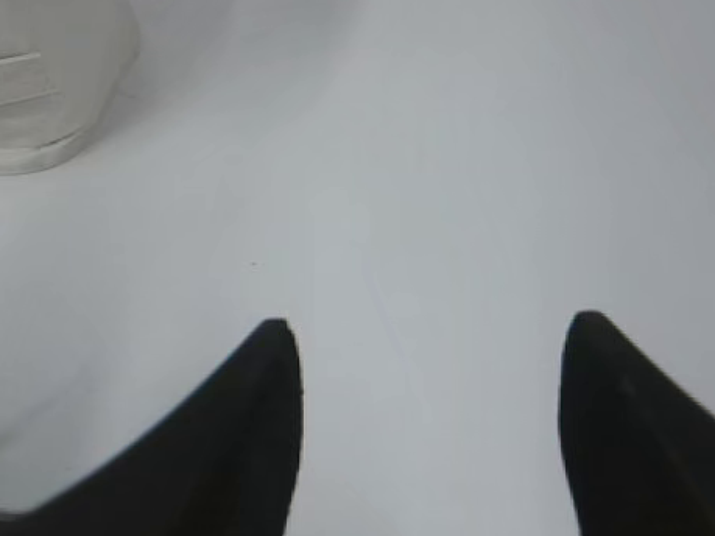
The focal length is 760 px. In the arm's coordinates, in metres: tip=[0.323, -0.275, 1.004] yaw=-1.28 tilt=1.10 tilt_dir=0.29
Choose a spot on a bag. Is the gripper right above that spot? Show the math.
Bag: pixel (17, 44)
Going straight down, the gripper lands: below the image
Error right in the image ≈ -0.190 m
Error up in the image ≈ 0.240 m
Image right, in the arm's axes = (cos(yaw), sin(yaw)) = (cos(-1.28), sin(-1.28)) = (0.287, -0.958)
Image up, in the arm's axes = (-sin(yaw), cos(yaw)) = (0.958, 0.287)
Move = error right × image right + error up × image up = -0.190 × (0.287, -0.958) + 0.240 × (0.958, 0.287) = (0.175, 0.251) m
New position = tip + move = (0.323, -0.275) + (0.175, 0.251) = (0.498, -0.024) m
Length of the move = √(0.175² + 0.251²) = 0.306 m
Lined up (within 0.02 m)? 0.306 ≥ 0.02, so no
